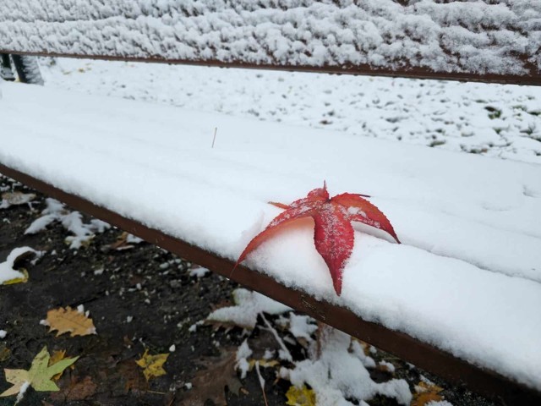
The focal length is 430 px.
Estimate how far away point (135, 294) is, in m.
0.791
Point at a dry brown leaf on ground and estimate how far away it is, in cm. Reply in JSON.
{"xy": [69, 321], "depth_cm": 72.4}
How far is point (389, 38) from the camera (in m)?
0.534
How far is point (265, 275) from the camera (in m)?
0.411
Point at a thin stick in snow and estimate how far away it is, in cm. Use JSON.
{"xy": [278, 340], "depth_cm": 69.4}
